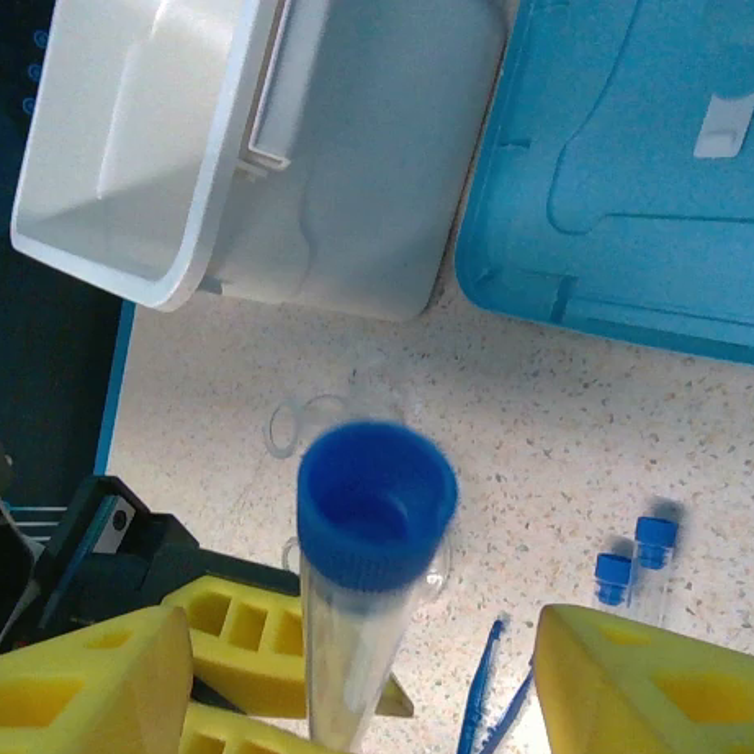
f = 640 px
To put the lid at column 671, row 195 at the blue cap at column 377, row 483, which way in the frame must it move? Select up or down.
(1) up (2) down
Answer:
(2)
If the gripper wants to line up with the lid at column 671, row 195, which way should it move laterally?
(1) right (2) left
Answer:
(1)
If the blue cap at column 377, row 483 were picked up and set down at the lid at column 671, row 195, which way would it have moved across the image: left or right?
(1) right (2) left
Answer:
(1)
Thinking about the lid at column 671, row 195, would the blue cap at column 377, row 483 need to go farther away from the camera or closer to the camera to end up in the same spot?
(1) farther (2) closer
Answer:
(1)
